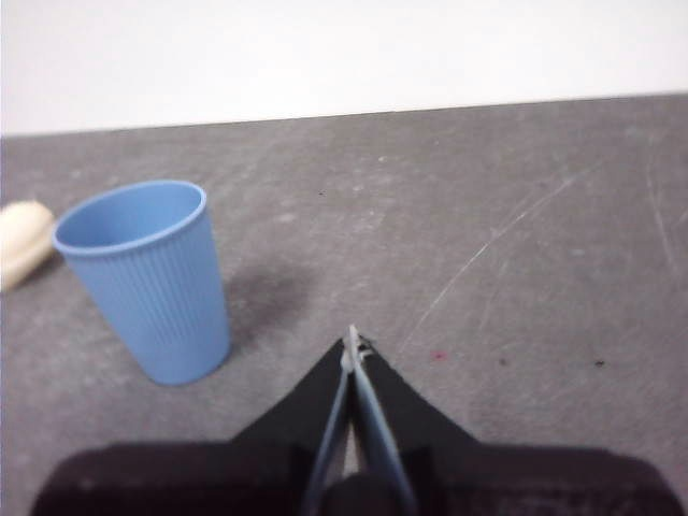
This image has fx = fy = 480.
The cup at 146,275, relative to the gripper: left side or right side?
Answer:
It's left for the cup at 146,275.
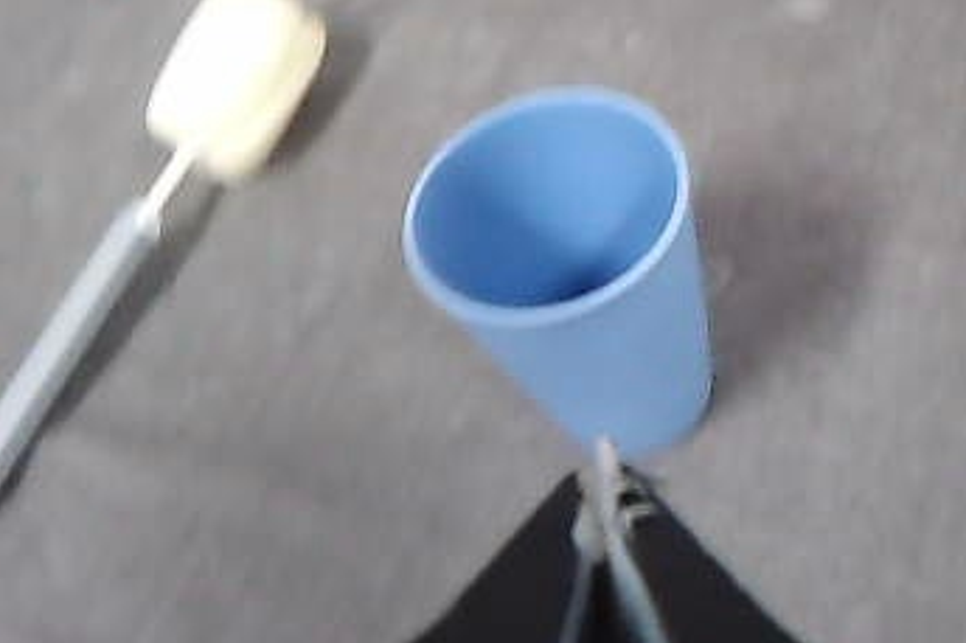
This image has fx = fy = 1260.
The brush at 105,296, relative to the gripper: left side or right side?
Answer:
It's left for the brush at 105,296.
